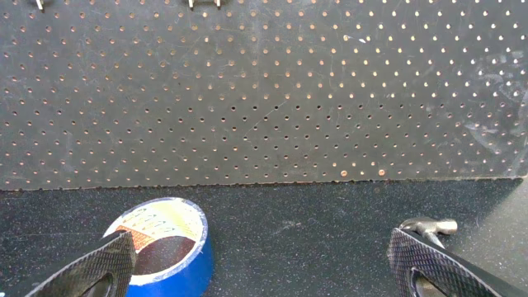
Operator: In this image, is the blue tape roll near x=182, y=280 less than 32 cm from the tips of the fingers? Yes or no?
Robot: Yes.
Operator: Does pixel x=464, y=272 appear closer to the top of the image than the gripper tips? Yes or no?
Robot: No.
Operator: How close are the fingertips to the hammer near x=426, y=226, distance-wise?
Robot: Approx. 25.6 cm.
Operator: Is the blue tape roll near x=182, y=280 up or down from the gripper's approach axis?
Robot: Down.
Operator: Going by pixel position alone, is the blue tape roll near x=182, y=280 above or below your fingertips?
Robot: Below.
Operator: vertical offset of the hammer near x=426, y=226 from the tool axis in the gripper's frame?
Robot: Down 13.0 cm.
